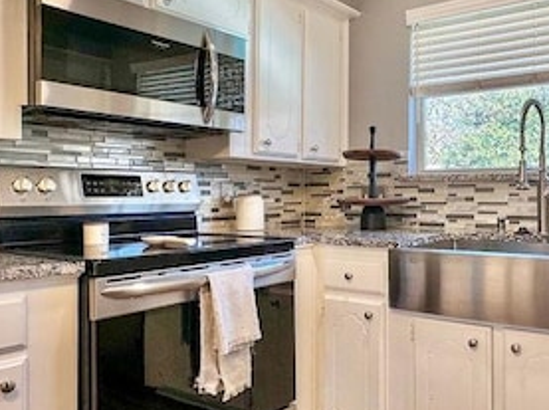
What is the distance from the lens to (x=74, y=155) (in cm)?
230

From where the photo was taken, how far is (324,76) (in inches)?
118

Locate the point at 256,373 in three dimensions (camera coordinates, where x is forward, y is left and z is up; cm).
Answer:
(212, 4, -62)

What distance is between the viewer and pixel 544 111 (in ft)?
7.82

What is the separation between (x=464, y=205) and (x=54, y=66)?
6.10 ft

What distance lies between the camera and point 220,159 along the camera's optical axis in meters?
2.66

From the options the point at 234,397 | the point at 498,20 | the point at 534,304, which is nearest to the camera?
the point at 534,304

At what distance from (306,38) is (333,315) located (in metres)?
1.45

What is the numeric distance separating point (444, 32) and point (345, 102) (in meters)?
0.70

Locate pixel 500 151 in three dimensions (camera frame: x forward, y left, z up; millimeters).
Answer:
(2609, -1158, 274)

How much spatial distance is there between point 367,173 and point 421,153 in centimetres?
33

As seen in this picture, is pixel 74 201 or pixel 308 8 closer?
pixel 74 201

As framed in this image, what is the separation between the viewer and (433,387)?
2026 mm

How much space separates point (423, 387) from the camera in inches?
81.0

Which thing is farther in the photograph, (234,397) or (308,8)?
(308,8)

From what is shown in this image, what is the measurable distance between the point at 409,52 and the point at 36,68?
6.04 feet

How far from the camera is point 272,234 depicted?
2.49 metres

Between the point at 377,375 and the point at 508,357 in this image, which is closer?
the point at 508,357

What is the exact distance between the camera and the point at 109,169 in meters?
2.38

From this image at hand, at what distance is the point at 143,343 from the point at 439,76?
6.45ft

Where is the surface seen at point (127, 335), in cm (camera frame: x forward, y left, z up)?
(174, 40, -37)

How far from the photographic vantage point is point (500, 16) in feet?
8.39

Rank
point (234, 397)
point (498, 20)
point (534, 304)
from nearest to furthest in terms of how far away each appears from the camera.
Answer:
point (534, 304)
point (234, 397)
point (498, 20)
